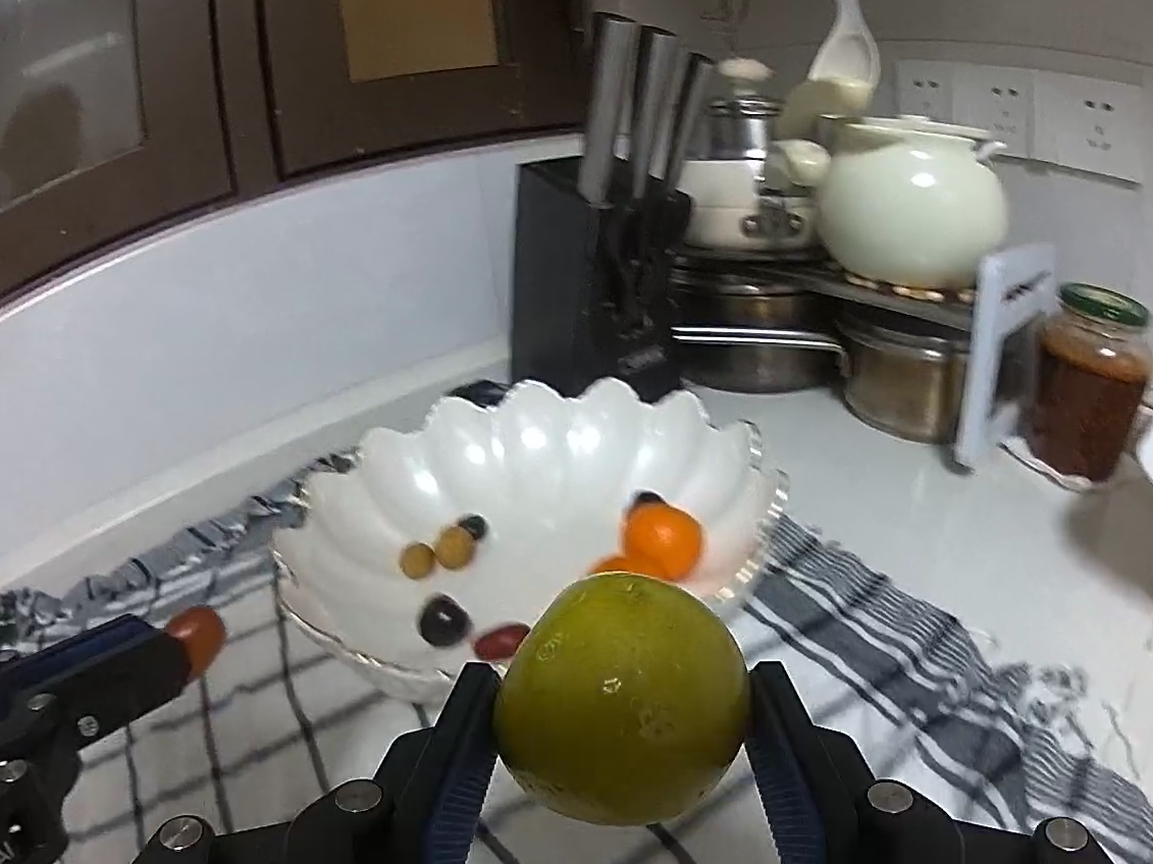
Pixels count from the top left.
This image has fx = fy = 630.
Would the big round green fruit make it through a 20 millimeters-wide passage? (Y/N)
N
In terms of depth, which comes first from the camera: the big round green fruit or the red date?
It's the big round green fruit.
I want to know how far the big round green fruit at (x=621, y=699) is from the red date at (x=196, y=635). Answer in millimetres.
It's about 123 millimeters.
